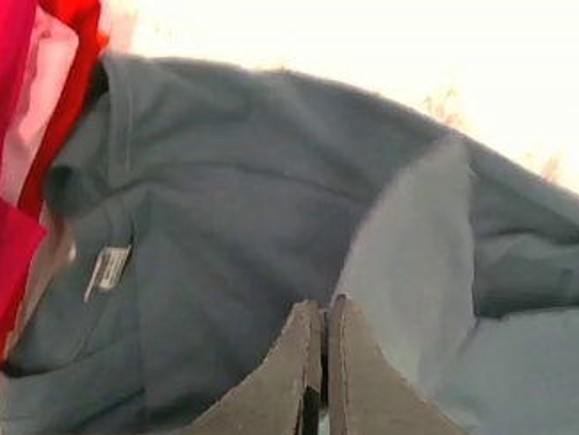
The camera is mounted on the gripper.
[request] How far is the spot at [13, 27] beyond the spot at [339, 380] as seen from the camera, in cm? Round it. Don't use digits.
[reply] Twenty-one centimetres
[request] How far is the spot at [503, 138] beyond the spot at [91, 86] as seen from the camera, in cm? Round it. Don't use digits.
[reply] Six centimetres
[request] What distance separates the spot at [221, 287] from the camera, in cm? Round it. Don't use digits.
[reply] Forty centimetres
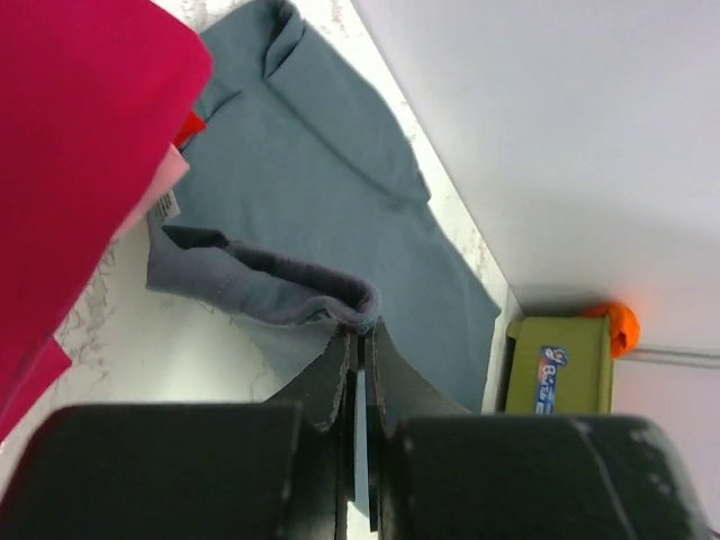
[request] What distance separates the spot at [151, 187] from the camera, in cm? Round it. Don't use digits.
[reply] Seventeen centimetres
